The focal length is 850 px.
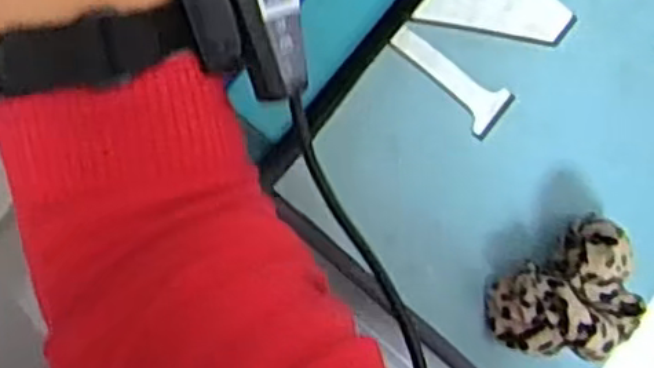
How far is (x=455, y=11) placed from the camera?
1.280 feet

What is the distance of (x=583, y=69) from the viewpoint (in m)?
0.404

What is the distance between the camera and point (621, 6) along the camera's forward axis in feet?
1.345

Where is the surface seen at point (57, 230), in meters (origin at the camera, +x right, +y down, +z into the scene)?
(-0.097, 0.017, 0.297)

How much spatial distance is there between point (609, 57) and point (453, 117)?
0.080 m

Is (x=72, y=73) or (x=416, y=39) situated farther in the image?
(x=416, y=39)

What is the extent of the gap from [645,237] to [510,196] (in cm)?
6.1

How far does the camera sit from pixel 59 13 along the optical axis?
28.3 cm

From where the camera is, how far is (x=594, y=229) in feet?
1.204

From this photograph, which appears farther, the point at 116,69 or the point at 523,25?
the point at 523,25

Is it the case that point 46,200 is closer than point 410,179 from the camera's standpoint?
Yes

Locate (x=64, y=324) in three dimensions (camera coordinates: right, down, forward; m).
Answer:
(-0.093, 0.050, 0.293)

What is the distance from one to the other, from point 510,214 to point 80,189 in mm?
196

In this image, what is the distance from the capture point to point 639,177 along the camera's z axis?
0.409 m

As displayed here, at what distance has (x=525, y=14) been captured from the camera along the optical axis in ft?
1.300

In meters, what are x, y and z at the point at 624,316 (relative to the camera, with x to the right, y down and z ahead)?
(0.117, 0.052, 0.365)

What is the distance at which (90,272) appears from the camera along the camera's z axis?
29.0cm

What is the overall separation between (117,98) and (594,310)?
0.686 ft

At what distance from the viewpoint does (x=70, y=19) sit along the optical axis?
28.1cm

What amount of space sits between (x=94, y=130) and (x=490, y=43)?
0.190 meters
